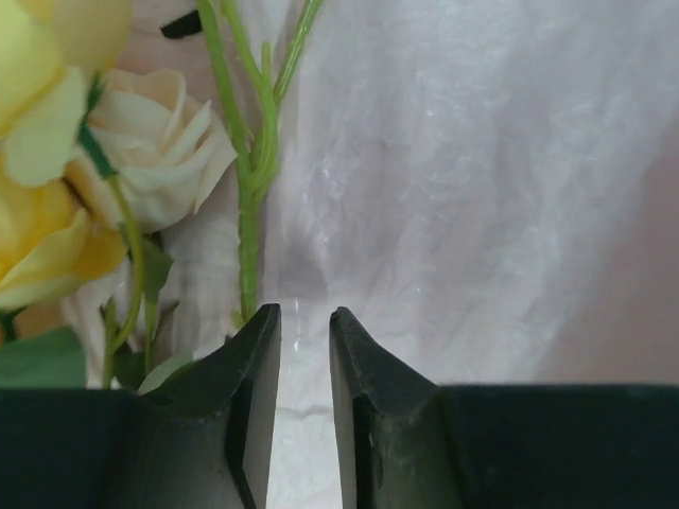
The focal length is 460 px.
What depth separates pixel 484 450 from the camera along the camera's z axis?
32mm

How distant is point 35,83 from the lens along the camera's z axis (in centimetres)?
7.2

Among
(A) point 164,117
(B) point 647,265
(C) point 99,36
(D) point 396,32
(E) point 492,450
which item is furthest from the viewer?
(B) point 647,265

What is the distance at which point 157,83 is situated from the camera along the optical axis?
10.4 cm

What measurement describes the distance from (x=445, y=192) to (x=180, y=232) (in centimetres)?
8.3

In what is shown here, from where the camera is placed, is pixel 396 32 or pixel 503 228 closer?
pixel 396 32

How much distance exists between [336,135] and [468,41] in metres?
0.043

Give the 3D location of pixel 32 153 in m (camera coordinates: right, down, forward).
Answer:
(-0.053, -0.017, 0.075)

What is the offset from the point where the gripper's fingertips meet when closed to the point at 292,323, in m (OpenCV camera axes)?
(-0.004, 0.004, 0.011)

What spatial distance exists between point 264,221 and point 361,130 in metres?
0.040

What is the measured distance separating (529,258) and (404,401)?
96mm

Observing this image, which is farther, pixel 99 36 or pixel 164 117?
pixel 164 117

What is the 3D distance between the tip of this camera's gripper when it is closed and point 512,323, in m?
0.073

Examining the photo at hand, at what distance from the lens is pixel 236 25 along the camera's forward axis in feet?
0.381

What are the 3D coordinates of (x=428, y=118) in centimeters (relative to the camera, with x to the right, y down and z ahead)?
(2.5, -3.9, 13.3)

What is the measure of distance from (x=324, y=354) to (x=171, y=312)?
0.056m

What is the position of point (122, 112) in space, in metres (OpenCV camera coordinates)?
(-0.046, -0.030, 0.095)

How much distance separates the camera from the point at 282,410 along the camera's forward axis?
175 mm

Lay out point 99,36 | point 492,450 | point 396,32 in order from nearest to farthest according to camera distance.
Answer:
point 492,450
point 99,36
point 396,32

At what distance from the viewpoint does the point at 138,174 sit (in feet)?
0.315

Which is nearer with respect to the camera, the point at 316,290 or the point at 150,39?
the point at 150,39

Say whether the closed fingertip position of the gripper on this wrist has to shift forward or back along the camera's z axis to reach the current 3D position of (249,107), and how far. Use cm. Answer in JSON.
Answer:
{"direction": "back", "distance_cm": 2.1}

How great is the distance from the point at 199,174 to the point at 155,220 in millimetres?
15

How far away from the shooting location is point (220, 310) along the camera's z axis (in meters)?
0.154

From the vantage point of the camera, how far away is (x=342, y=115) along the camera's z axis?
132 millimetres

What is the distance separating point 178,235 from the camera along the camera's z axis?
141mm

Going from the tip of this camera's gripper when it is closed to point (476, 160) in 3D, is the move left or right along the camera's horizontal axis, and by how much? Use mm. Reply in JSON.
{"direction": "right", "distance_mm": 53}
